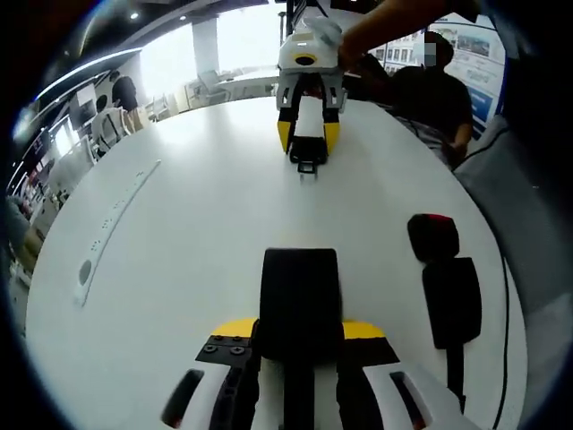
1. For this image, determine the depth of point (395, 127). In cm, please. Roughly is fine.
39 centimeters
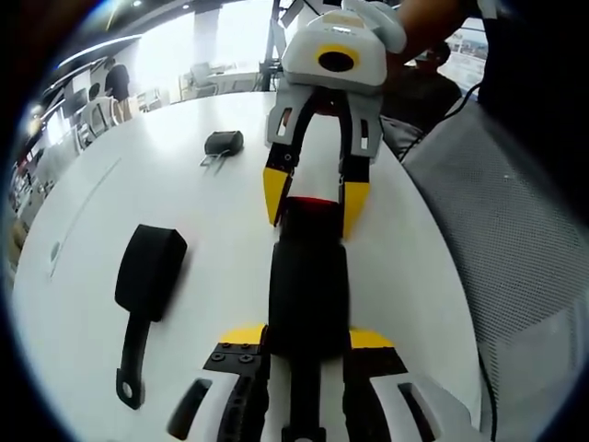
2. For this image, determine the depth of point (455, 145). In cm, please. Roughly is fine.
19 centimeters
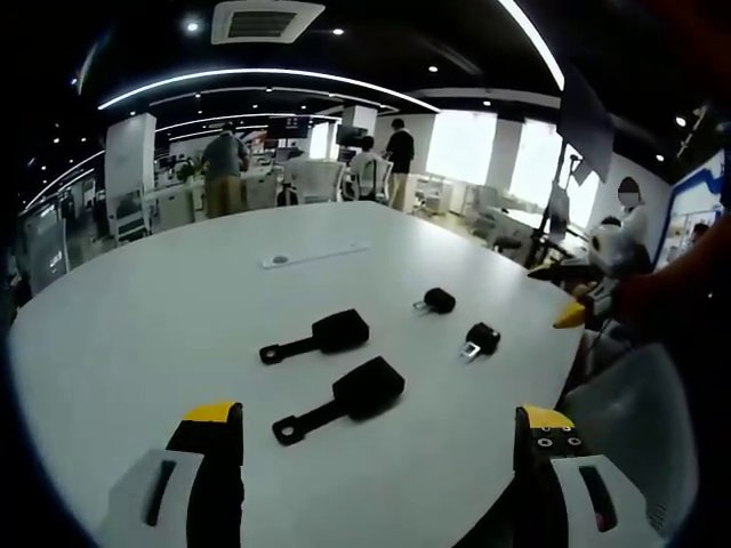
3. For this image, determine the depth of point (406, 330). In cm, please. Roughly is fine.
39 centimeters
